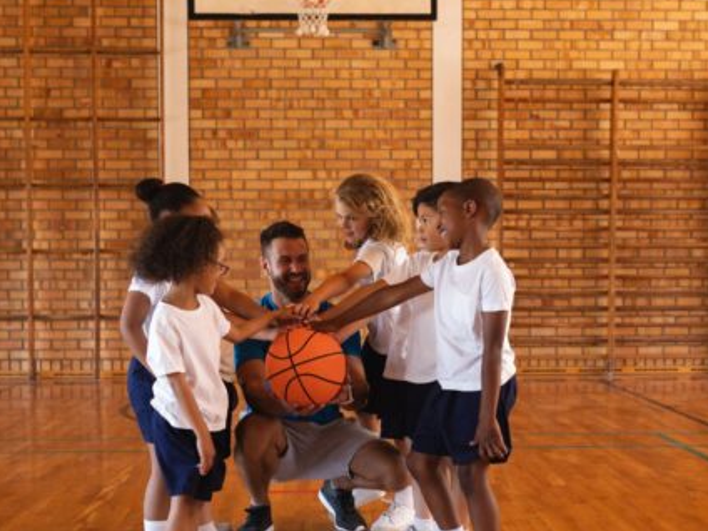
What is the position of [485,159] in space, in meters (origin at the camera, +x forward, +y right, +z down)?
(9.55, 1.22, -0.98)

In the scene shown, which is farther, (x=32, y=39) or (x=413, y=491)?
(x=32, y=39)

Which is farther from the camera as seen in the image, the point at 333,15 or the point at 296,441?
the point at 333,15

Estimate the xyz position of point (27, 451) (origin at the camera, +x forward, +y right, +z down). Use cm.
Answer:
(586, -188, 107)

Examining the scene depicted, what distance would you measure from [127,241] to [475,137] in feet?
11.0

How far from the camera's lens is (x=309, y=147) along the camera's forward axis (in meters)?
9.47

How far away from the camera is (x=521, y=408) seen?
7.51m

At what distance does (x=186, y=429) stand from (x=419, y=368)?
90 cm

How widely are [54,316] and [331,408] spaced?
601 cm

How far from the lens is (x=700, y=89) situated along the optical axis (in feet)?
31.6

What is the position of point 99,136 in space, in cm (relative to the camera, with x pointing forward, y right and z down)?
(941, -231, -117)

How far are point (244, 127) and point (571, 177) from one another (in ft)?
10.0

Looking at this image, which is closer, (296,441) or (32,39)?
(296,441)

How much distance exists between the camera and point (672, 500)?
456 cm

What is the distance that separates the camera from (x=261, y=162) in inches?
372

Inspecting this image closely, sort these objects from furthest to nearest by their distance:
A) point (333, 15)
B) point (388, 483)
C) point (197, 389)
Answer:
point (333, 15), point (388, 483), point (197, 389)

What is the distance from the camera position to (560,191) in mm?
9556

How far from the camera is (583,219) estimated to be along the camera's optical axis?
31.5 feet

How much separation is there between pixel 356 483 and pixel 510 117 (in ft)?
20.3

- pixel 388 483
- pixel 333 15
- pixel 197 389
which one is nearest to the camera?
pixel 197 389

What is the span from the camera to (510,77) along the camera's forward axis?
9547mm

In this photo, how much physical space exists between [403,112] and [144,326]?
6.41 m

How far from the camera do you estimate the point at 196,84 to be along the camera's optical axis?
30.9 ft
